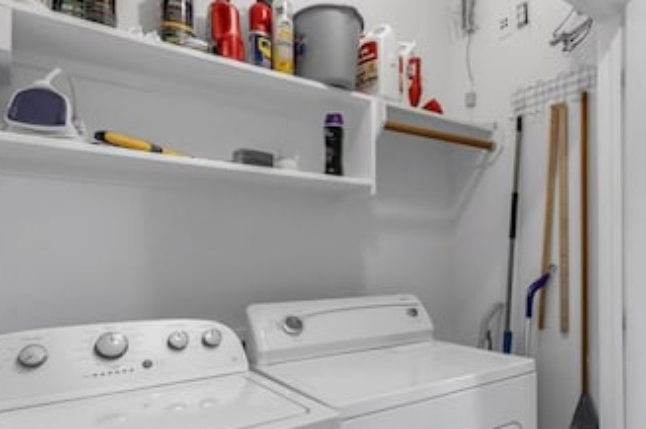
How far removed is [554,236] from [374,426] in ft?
4.07

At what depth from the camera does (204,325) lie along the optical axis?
162cm

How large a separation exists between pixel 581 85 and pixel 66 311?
2.06 meters

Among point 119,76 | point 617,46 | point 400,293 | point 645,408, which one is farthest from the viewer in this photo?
point 400,293

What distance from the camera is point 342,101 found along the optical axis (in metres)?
1.96

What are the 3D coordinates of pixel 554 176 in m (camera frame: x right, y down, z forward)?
(1.02, -0.16, 1.93)

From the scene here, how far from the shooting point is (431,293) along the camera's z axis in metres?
2.37

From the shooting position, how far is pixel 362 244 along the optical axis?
2214 millimetres

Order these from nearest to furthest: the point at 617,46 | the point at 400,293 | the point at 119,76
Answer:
the point at 617,46, the point at 119,76, the point at 400,293

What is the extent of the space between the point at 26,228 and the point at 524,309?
6.12 feet

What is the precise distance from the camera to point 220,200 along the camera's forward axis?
1.97m

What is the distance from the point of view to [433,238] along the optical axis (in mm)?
2416

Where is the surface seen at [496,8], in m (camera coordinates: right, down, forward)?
(0.90, -1.03, 2.32)

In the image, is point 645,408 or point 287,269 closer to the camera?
point 645,408

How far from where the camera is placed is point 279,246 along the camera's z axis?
205 cm

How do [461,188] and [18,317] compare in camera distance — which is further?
[461,188]

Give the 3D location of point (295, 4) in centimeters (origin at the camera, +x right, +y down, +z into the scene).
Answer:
(-8, -88, 217)

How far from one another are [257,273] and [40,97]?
896 millimetres

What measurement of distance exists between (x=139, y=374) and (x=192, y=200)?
684 mm

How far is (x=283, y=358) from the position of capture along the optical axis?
5.49 feet

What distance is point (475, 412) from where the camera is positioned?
4.44 feet

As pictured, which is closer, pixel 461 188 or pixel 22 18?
pixel 22 18

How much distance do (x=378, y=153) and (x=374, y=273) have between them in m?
0.57
